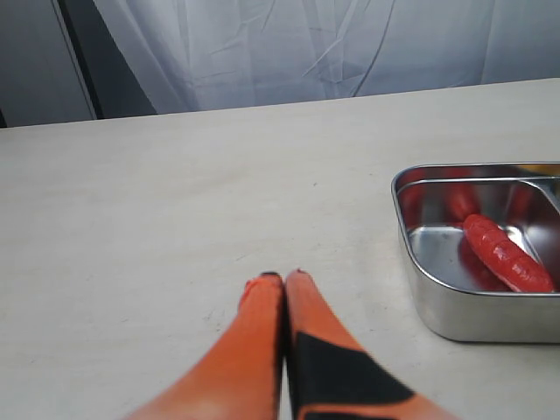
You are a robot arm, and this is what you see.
Check if the spot at 523,392 is closer to camera than the spot at 243,55. Answer: yes
Let me know the depth of the spot at 523,123. (Unit: millimeters) Answer: 575 millimetres
the depth at the spot at 321,273 in millimeters? Answer: 372 millimetres
When you look at this photo, can you tell me which of the two, the spot at 184,111 or the spot at 356,260, is positioned farther away from the camera that took it? Answer: the spot at 184,111
what is distance of the spot at 210,70 to the camera
(Unit: millimeters) Answer: 742 millimetres
How far are the spot at 356,260 and the spot at 184,111 from each other in millimeters? Answer: 536 millimetres
